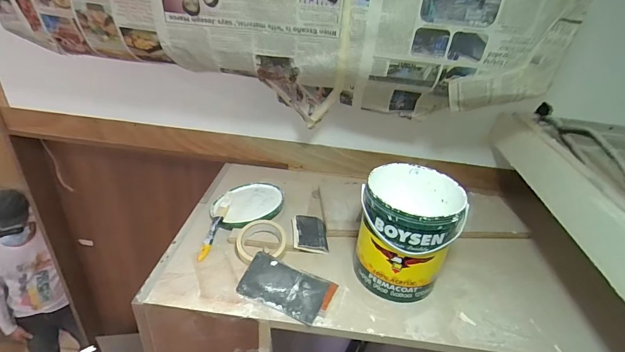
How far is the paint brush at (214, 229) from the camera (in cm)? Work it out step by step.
Opposite edges: (224, 206), (198, 262)
Physical size parallel to the image plane ≈ 13.1 cm
Size in the image = √((224 − 198)² + (262 − 206)²) = 62 px
Focal length ≈ 350 px
Distance = focal length × physical size ÷ size in the image = 350 × 13.1 ÷ 62 = 74.0 cm
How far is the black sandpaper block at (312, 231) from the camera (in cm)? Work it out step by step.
Opposite edges: (309, 215), (309, 252)
Physical size parallel to the image plane ≈ 8.1 cm
Size in the image = 252 − 215 = 37 px
Distance = focal length × physical size ÷ size in the image = 350 × 8.1 ÷ 37 = 76.6 cm
